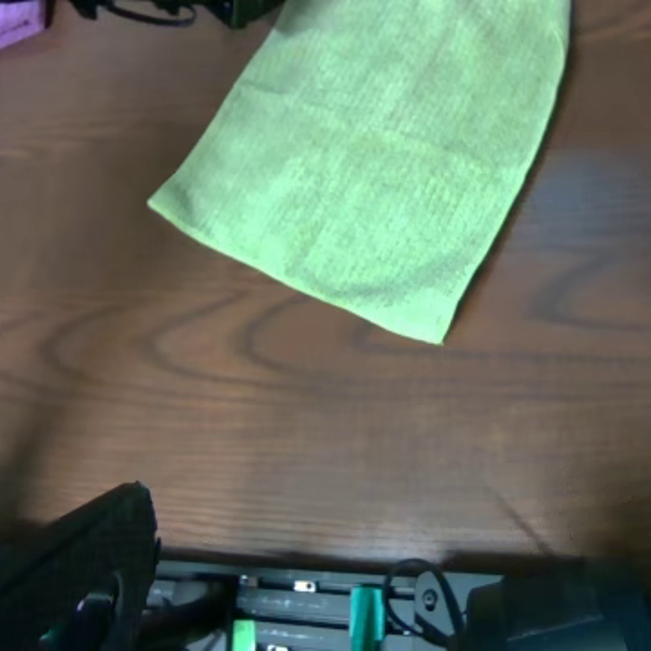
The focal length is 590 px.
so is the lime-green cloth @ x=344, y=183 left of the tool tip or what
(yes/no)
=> yes
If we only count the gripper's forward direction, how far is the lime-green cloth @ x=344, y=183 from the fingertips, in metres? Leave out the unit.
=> 0.413
